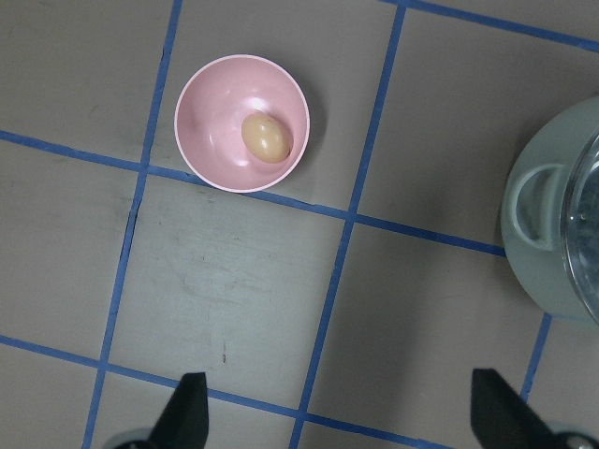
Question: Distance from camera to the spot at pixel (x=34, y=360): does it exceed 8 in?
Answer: yes

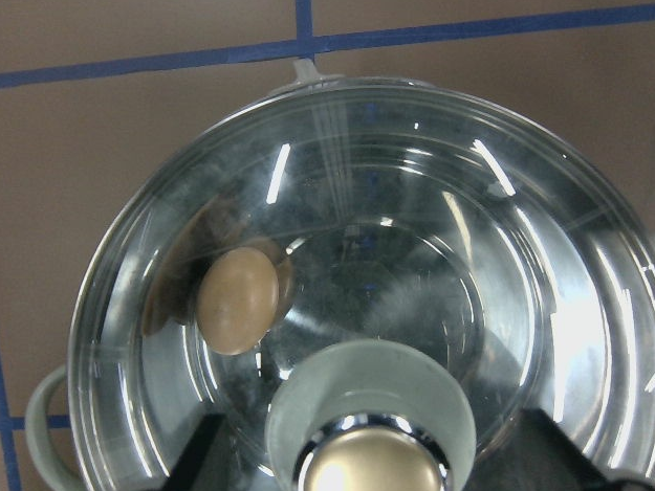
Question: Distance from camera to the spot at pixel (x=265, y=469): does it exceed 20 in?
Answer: no

